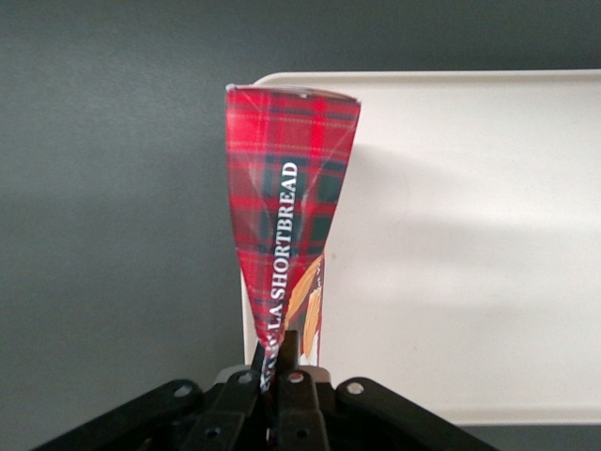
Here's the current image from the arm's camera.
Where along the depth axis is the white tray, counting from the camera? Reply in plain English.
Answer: Looking through the camera, the white tray is about 27 cm away.
